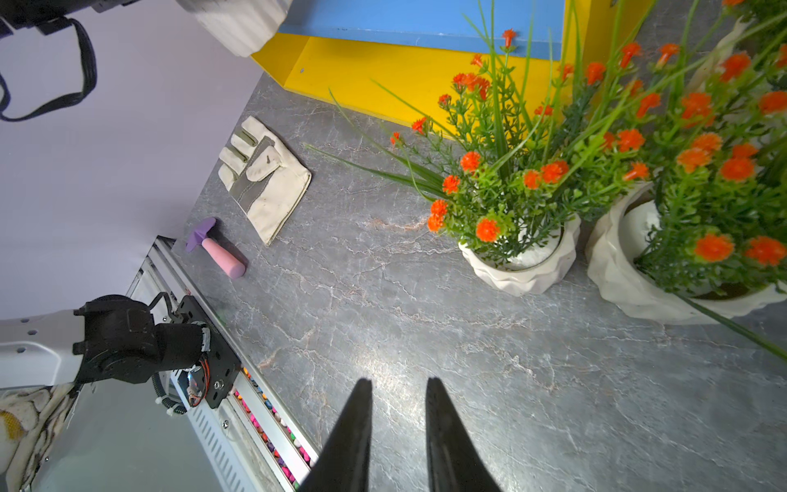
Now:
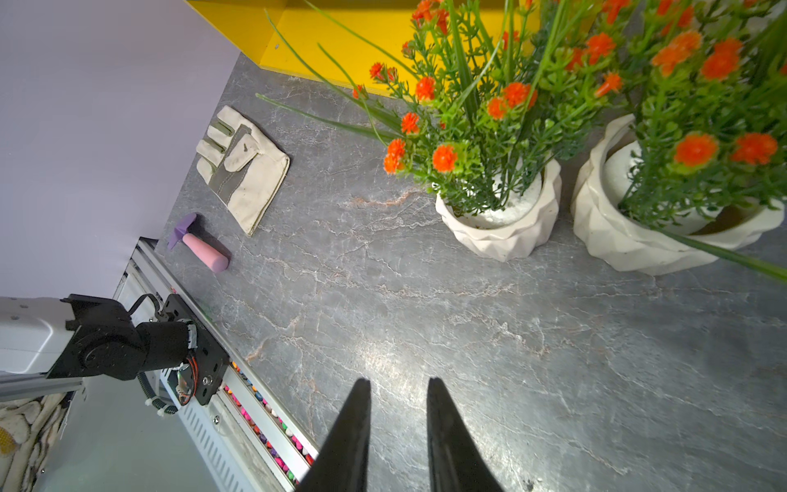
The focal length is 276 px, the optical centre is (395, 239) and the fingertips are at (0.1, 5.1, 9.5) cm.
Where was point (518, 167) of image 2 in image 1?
[543, 223]
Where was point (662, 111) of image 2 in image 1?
[683, 199]
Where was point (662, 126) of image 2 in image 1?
[682, 210]
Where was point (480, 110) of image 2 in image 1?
[514, 174]
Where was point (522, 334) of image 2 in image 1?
[533, 368]
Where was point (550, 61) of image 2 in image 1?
[583, 145]
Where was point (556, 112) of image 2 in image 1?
[584, 185]
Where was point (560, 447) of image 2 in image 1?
[565, 482]
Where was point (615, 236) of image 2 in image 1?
[630, 290]
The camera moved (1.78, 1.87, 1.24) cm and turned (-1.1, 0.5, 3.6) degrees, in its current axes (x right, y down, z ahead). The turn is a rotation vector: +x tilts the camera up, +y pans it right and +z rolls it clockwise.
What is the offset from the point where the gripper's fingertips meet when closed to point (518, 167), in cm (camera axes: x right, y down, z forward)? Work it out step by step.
Match in image 1: (543, 223)
Lens distortion: small, but non-square pixels can throw off triangulation
Depth ≈ 14.8 cm
Right of the camera ≈ 6.6 cm
Down from the camera ≈ -3.6 cm
From the fingertips = (right, down, depth) − fingertips = (6.6, -3.6, 14.8) − (0.1, 5.1, 9.5) = (6.5, -8.7, 5.3) cm
If I closed now, would that point be between the fingertips? no
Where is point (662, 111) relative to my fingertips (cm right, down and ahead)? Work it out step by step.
Match in image 1: (683, 199)
Lens distortion: small, but non-square pixels can throw off triangulation
Depth ≈ 10.1 cm
Right of the camera ≈ 9.8 cm
Down from the camera ≈ -4.3 cm
From the fingertips = (right, down, depth) − fingertips = (9.8, -4.3, 10.1) − (0.1, 5.1, 9.5) = (9.7, -9.4, 0.6) cm
If I closed now, would that point be between the fingertips? no
